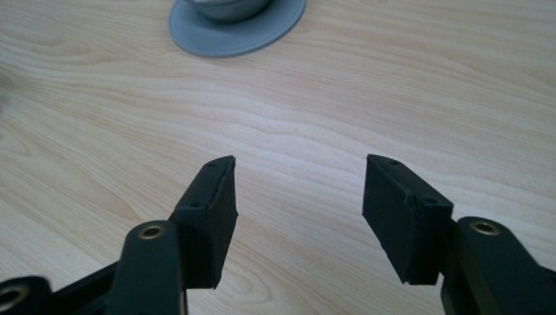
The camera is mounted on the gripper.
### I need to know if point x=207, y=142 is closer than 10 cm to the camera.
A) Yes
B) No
B

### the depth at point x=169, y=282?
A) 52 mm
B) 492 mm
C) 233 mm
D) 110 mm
A

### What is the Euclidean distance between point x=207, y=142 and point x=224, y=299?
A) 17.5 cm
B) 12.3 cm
B

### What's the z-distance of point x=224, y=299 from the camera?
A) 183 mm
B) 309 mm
A

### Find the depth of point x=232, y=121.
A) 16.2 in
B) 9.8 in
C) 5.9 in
B

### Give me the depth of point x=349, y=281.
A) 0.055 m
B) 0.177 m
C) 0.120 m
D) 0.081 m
B

